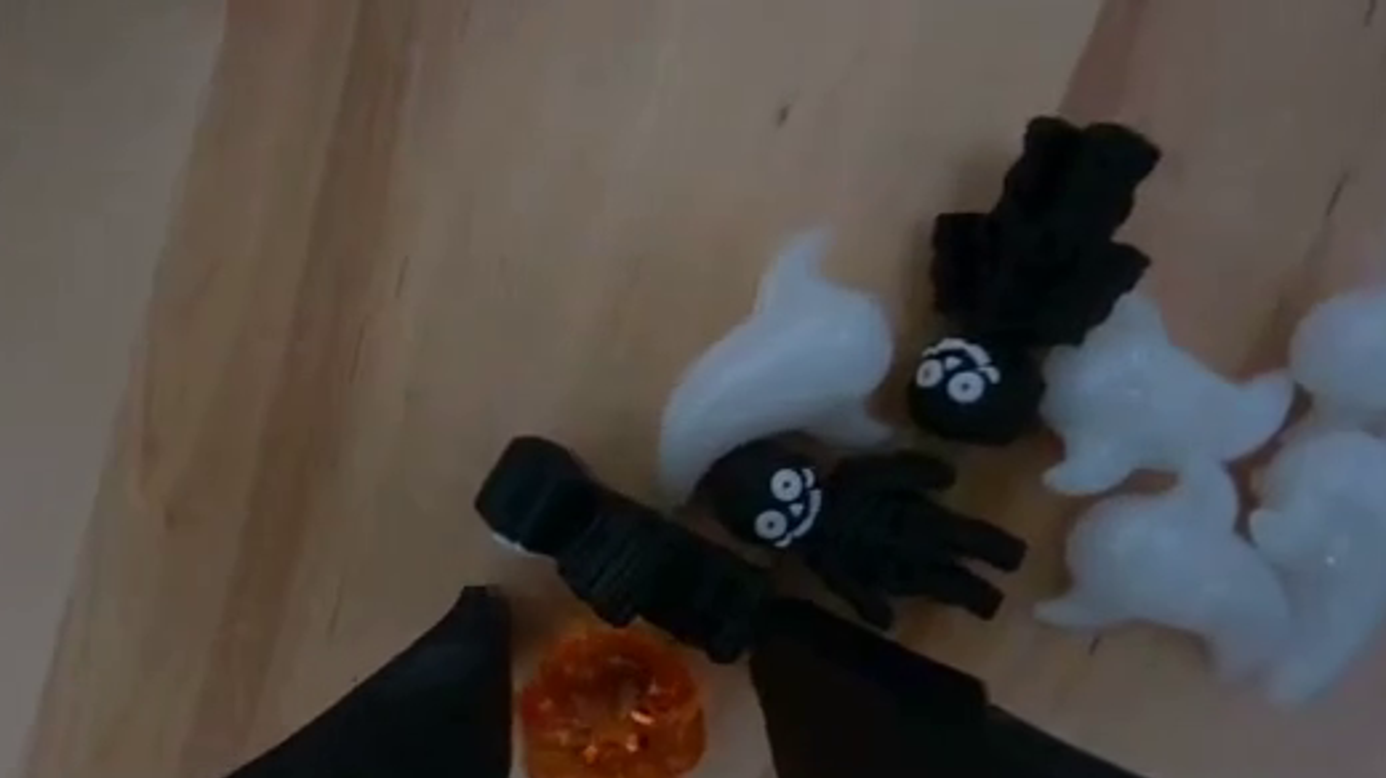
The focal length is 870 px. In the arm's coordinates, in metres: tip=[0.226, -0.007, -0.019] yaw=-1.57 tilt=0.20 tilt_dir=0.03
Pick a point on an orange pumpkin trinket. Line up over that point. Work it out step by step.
Orange pumpkin trinket: pixel (611, 720)
Where the gripper would land: (656, 638)
Error right in the image: about -0.006 m
Error up in the image: about -0.006 m
Image right, in the arm's axes = (cos(yaw), sin(yaw)) = (cos(-1.57), sin(-1.57)) = (0.001, -1.000)
Image up, in the arm's axes = (-sin(yaw), cos(yaw)) = (1.000, 0.001)
Move = error right * image right + error up * image up = -0.006 * (0.001, -1.000) + (-0.006) * (1.000, 0.001) = (-0.006, 0.006) m
New position = tip + move = (0.226, -0.007) + (-0.006, 0.006) = (0.220, -0.001) m
Distance to move = sqrt((-0.006)^2 + 0.006^2) = 0.008 m
Lined up before the move (within 0.02 m)? 0.008 < 0.02, so yes
